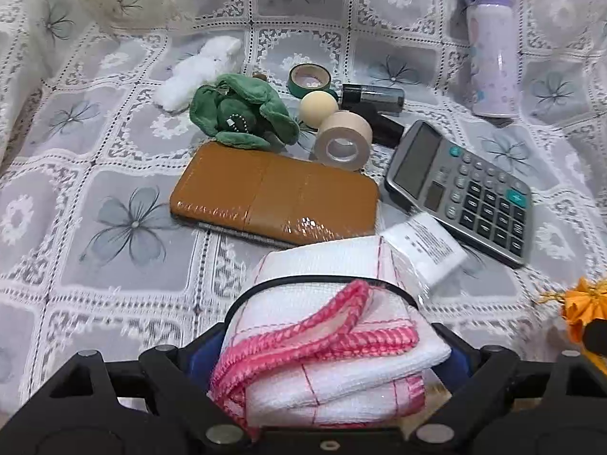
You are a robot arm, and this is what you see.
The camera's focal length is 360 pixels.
Input: If the calculator rolls and bumps the brown notebook, does the brown notebook get pushed left or right as the camera sees it?
Output: left
Input: In the camera image, which way should you move to go from the white fluffy toy toward the lilac bottle at column 491, row 23, left or right?
Output: right
Input: Which way do you tap the white fluffy toy, left or right in this view, to close the gap between it and the lilac bottle at column 491, row 23?
Output: right
Input: A vertical line sweeps across the photo from right to left. Which does it reach last, the calculator or the brown notebook?
Output: the brown notebook
